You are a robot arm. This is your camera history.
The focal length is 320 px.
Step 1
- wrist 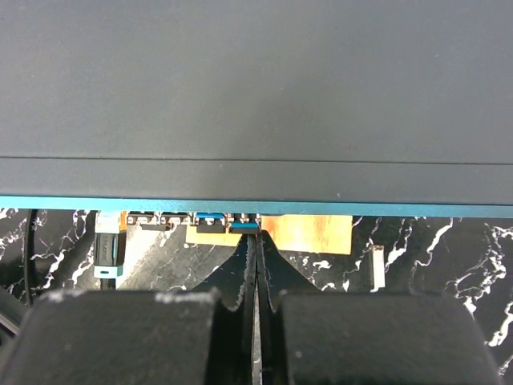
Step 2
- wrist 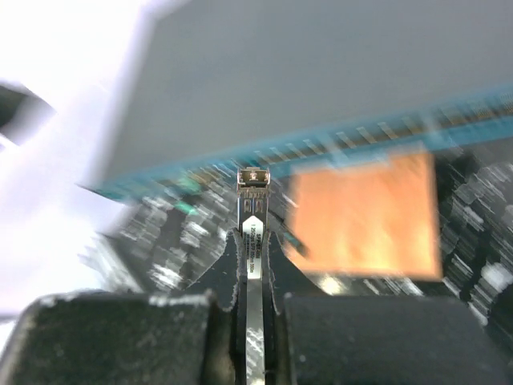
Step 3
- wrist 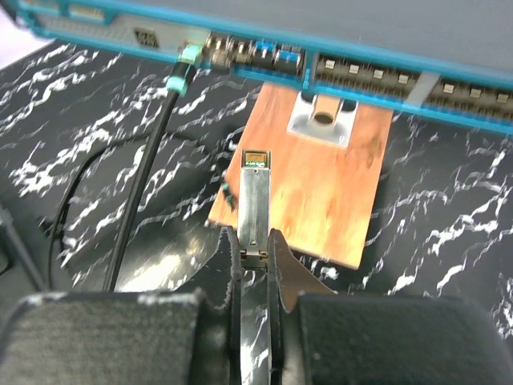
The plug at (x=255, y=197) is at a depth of 14 centimetres.
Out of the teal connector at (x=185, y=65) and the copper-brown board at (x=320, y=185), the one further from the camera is the copper-brown board.
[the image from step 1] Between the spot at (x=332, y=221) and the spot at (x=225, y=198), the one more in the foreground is the spot at (x=225, y=198).
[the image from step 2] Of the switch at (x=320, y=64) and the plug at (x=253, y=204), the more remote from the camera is the switch.
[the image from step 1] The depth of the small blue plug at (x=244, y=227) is 13 centimetres.
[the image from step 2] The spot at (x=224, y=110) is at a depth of 29 centimetres.
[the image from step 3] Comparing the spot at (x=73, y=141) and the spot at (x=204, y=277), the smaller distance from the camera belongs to the spot at (x=204, y=277).
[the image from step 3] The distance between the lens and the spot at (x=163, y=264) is 44 centimetres.
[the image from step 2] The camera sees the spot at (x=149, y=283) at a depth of 70 centimetres.
